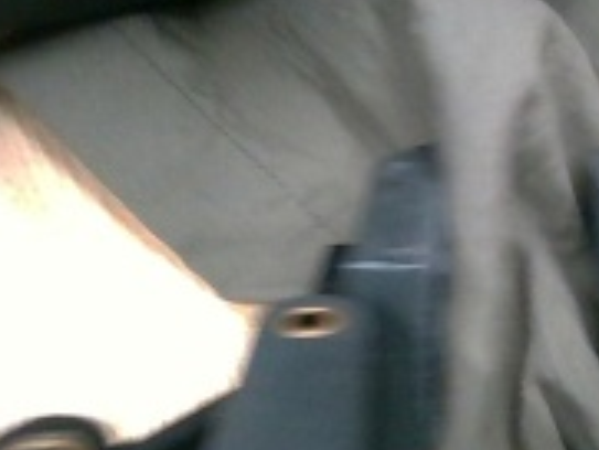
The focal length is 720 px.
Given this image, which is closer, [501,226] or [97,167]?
[501,226]

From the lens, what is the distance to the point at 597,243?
88mm

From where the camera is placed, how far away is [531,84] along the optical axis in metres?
0.092

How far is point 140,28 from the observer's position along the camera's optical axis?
119mm

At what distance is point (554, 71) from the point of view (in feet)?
0.317

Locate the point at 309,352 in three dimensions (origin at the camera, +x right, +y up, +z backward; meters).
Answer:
(0.001, -0.011, -0.064)

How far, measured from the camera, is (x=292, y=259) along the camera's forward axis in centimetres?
9.8

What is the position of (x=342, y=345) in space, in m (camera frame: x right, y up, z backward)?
(0.004, -0.010, -0.064)

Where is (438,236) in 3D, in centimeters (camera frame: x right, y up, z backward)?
(1.6, -0.1, -8.1)

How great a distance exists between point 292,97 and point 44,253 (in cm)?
4.0

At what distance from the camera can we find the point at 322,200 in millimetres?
99

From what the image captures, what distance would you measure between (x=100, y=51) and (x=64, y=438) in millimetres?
69

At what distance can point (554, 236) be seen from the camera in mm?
91

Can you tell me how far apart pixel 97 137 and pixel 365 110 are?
39 millimetres

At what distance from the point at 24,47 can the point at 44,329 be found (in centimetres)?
4.4

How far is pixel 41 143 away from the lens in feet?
0.384

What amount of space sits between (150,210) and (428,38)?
4.5cm

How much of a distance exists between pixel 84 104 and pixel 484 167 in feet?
0.200

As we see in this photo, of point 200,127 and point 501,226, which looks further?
point 200,127

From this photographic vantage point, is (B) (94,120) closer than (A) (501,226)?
No

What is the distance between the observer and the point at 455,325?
0.085m
